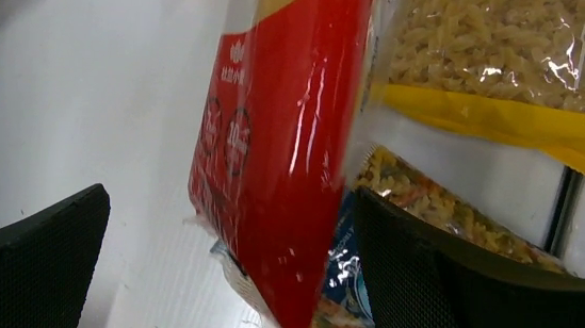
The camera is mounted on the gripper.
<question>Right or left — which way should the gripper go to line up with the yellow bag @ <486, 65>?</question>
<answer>right</answer>
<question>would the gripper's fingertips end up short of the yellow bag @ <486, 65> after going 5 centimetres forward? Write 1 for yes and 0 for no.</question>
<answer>1</answer>
